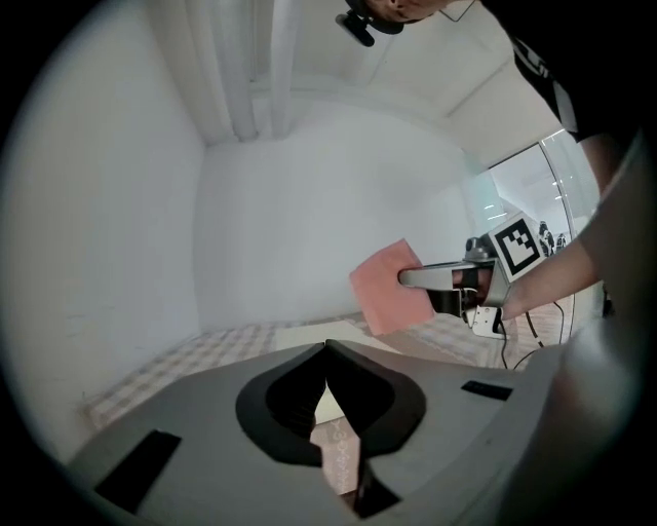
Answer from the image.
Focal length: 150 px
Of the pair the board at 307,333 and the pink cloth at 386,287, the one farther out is the board.
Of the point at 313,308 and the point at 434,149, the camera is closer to the point at 313,308.
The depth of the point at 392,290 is 22.7 centimeters.
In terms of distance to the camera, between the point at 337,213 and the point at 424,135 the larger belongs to the point at 424,135.
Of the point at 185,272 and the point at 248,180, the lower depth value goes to the point at 185,272.
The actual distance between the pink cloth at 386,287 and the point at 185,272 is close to 87.1 centimeters.
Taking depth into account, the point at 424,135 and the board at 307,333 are 208.1 centimeters apart.
